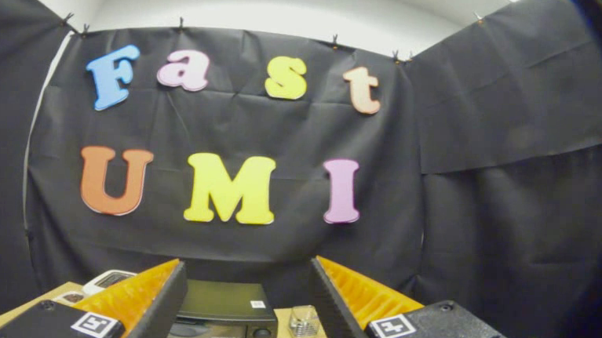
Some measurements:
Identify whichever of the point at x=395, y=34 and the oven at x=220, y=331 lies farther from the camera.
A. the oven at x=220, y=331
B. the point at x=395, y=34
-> B. the point at x=395, y=34
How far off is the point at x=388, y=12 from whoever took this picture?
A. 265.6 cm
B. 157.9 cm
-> B. 157.9 cm
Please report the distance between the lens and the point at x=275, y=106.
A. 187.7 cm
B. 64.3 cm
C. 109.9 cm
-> C. 109.9 cm
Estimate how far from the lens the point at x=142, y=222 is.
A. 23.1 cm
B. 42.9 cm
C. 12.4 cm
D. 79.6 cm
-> D. 79.6 cm
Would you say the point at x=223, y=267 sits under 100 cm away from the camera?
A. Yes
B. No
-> A. Yes
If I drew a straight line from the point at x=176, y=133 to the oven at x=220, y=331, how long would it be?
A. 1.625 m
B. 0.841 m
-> B. 0.841 m
